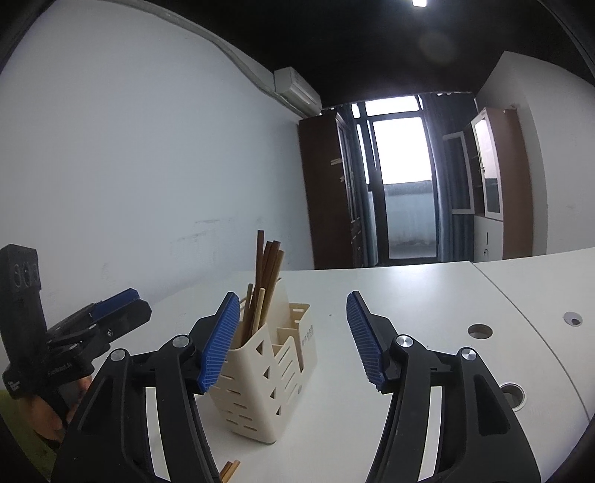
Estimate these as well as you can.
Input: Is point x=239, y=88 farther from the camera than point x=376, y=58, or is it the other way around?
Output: Point x=376, y=58.
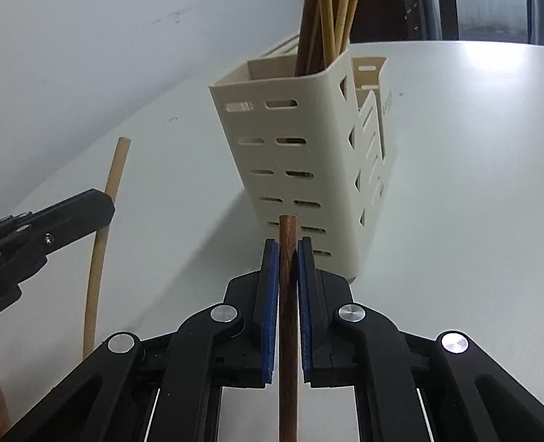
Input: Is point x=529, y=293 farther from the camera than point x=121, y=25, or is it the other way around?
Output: Point x=121, y=25.
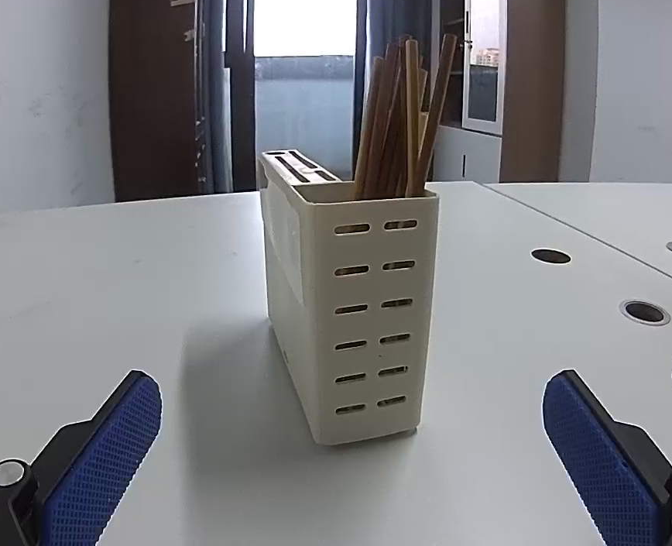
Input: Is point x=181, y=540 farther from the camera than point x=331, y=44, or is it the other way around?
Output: Point x=331, y=44.
